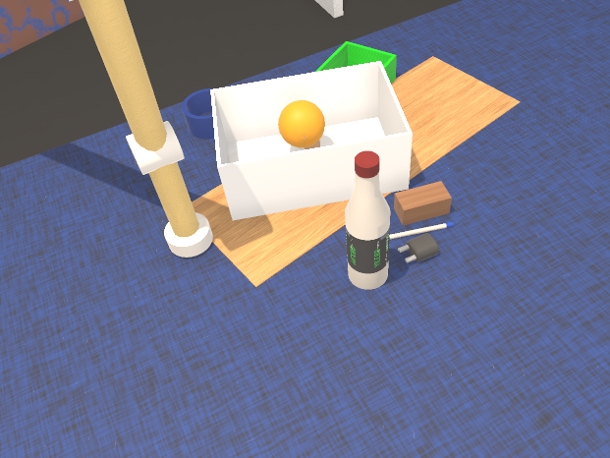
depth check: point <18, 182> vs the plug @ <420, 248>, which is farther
point <18, 182>
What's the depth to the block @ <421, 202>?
89.0 cm
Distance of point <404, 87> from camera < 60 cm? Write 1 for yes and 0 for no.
0
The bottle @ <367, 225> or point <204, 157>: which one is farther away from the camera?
point <204, 157>
